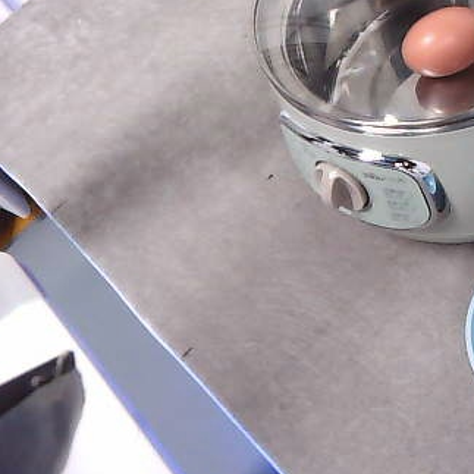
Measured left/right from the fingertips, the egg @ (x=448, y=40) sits 3.3 inches to the right.
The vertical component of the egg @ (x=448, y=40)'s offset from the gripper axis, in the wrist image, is 1.6 inches up.
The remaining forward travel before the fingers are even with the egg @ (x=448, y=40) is 12.7 inches.
